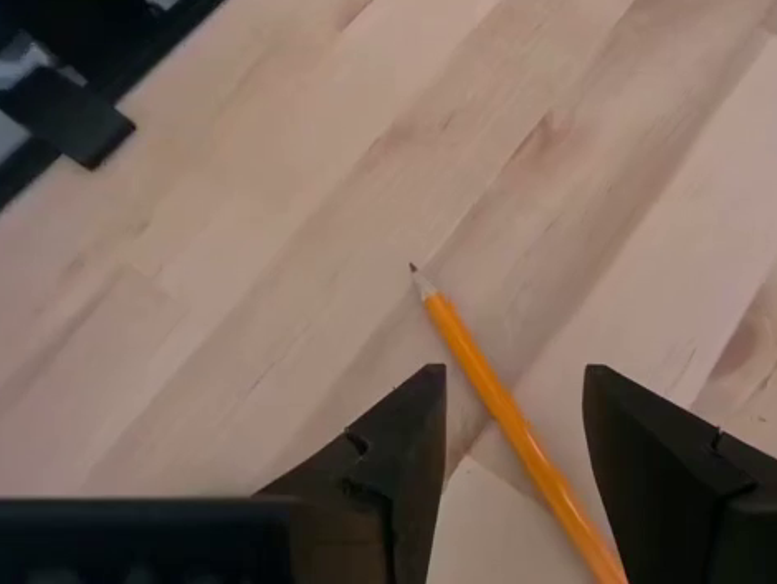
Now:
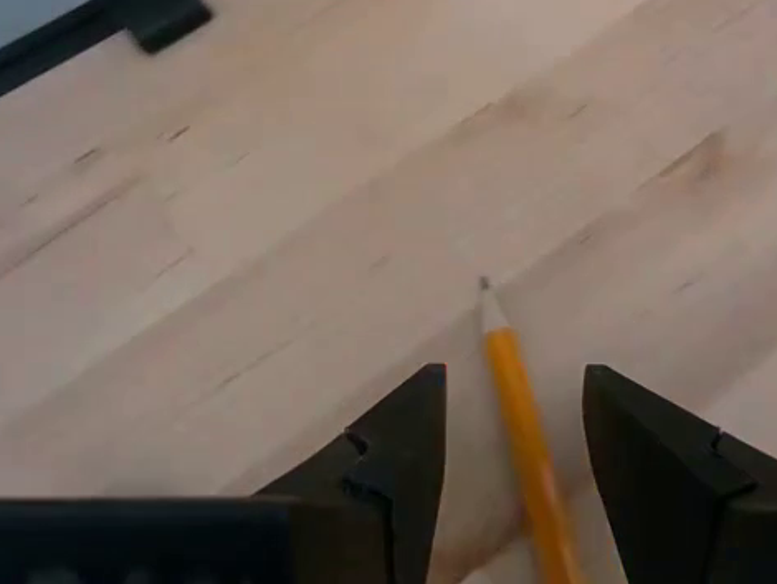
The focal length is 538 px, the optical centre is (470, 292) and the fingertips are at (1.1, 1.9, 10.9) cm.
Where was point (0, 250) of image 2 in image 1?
[30, 355]
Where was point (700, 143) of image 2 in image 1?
[535, 126]
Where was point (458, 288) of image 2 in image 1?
[395, 277]
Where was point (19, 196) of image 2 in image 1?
[27, 309]
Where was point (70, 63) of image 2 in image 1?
[26, 195]
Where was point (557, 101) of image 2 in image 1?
[432, 119]
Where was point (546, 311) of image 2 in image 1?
[462, 275]
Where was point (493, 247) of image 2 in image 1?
[412, 240]
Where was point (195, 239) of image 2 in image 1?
[187, 300]
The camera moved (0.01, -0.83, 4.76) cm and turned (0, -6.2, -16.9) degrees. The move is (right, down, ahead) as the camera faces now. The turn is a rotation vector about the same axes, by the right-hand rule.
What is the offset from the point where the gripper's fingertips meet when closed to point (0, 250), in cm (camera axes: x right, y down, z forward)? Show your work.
Match in image 1: (30, 355)
Lens distortion: small
Corrected for the turn = (30, 355) rotated by (0, 6.2, 16.9) degrees = (120, 238)
Parallax in x = 120 - 0 = 120 px
Pixels from centre = 120 - 470 = -350 px
Depth = (focal length * move right - pixels from centre * move ahead) / parallax = (538 * 0.01 - (-350) * 4.76) / 120 = (5.38 - (-1666)) / 120 = 1671.38 / 120 = 13.9 cm
Right of the camera ~ -12.3 cm
Down from the camera ~ -1.1 cm
Offset = (right, down, depth) - fingertips = (-12.3, -1.1, 13.9) - (1.1, 1.9, 10.9) = (-13.4, -3.0, 3.0) cm
Between the fingers? no
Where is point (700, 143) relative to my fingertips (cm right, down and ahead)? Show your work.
Match in image 1: (535, 126)
Lens distortion: small
Corrected for the turn = (535, 126) rotated by (0, 6.2, 16.9) degrees = (641, 157)
Parallax in x = 641 - 700 = -59 px
Pixels from centre = 641 - 470 = 171 px
Depth = (focal length * move right - pixels from centre * move ahead) / parallax = (538 * 0.01 - 171 * 4.76) / (-59) = (5.38 - 813.96) / (-59) = -808.58 / (-59) = 13.7 cm
Right of the camera = (x - centre x) * depth / focal length = (700 - 470) * 13.7 / 538 = 5.9 cm
Down from the camera = (y - centre y) * depth / focal length = (143 - 292) * 13.7 / 538 = -3.8 cm
Offset = (right, down, depth) - fingertips = (5.9, -3.8, 13.7) - (1.1, 1.9, 10.9) = (4.8, -5.7, 2.8) cm
Between the fingers? no
